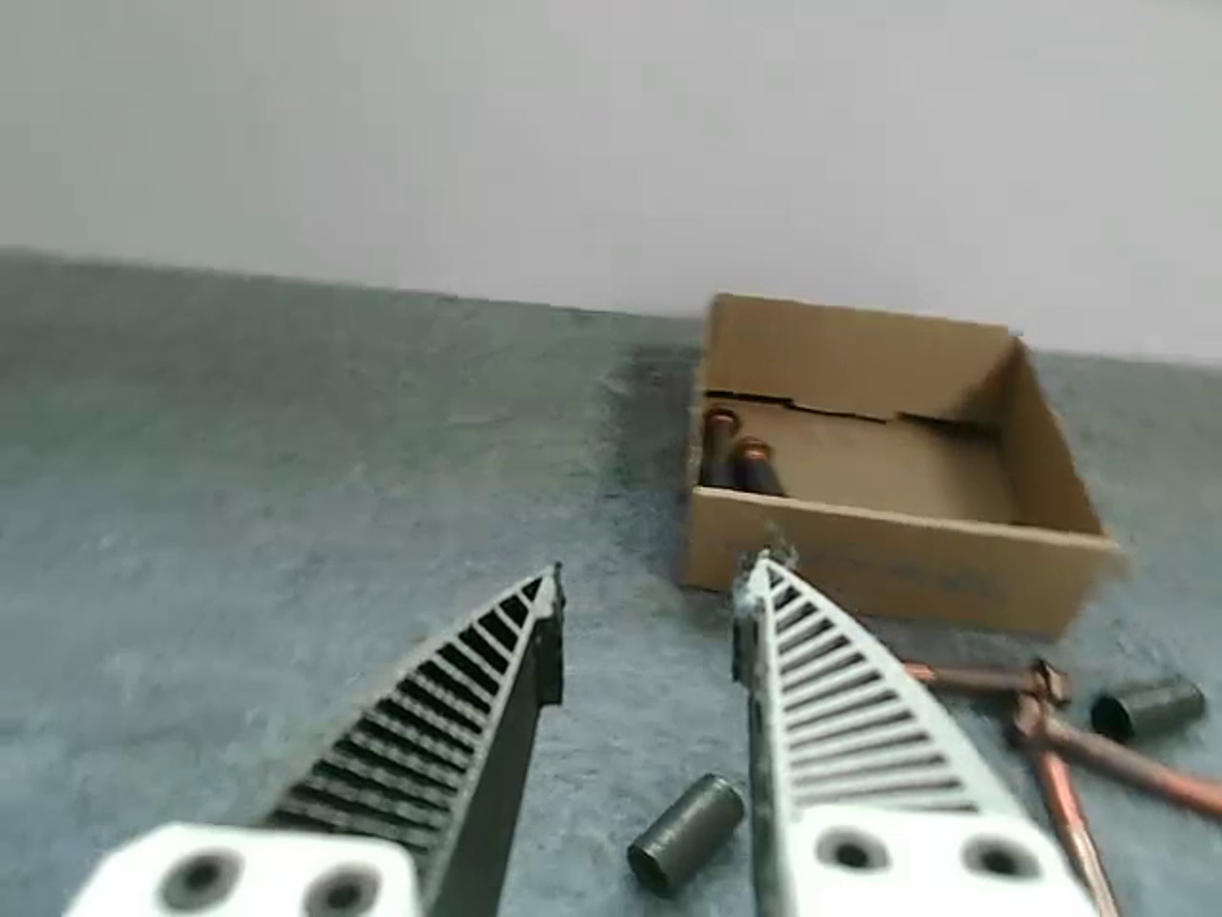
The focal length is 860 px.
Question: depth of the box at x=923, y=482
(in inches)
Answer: 15.9 inches

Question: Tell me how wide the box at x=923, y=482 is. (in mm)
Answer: 162 millimetres

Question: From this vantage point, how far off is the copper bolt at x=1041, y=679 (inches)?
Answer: 12.0 inches

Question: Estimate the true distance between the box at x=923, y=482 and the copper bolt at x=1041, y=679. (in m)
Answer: 0.120 metres

